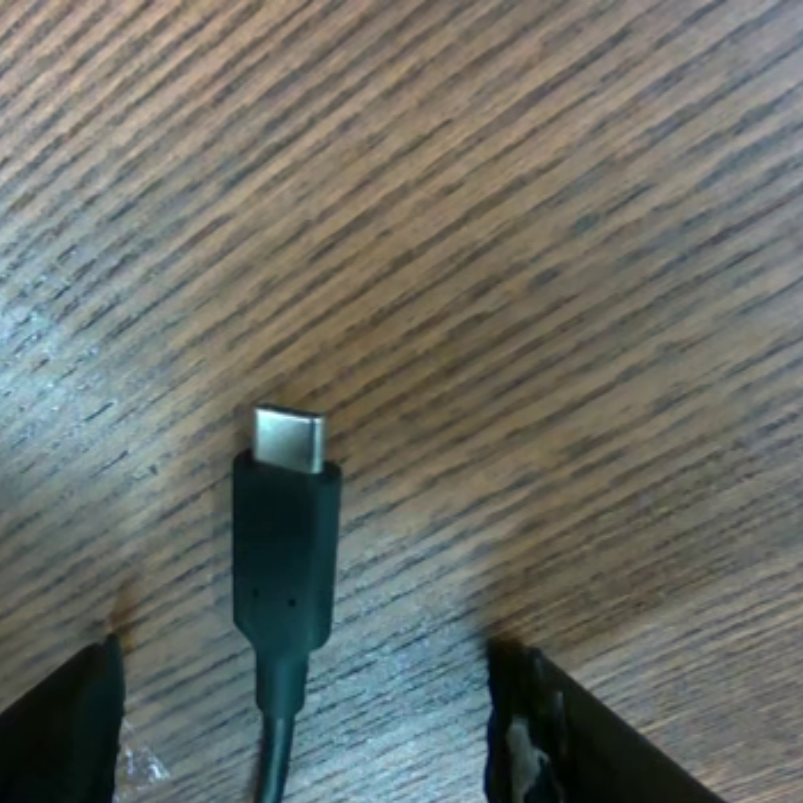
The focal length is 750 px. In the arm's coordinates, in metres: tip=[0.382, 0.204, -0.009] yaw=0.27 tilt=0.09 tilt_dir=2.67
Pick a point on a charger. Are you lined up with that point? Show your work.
Charger: pixel (287, 550)
Where the gripper would land: (312, 679)
Gap right in the image ≈ -0.003 m
Gap up in the image ≈ 0.019 m
Image right, in the arm's axes = (cos(yaw), sin(yaw)) = (cos(0.27), sin(0.27)) = (0.964, 0.267)
Image up, in the arm's axes = (-sin(yaw), cos(yaw)) = (-0.267, 0.964)
Move = gap right × image right + gap up × image up = -0.003 × (0.964, 0.267) + 0.019 × (-0.267, 0.964) = (-0.008, 0.018) m
New position = tip + move = (0.382, 0.204) + (-0.008, 0.018) = (0.374, 0.222) m
Length of the move = √((-0.008)² + 0.018²) = 0.01970 m
Lined up (within 0.02 m)? 0.01970 < 0.02, so yes
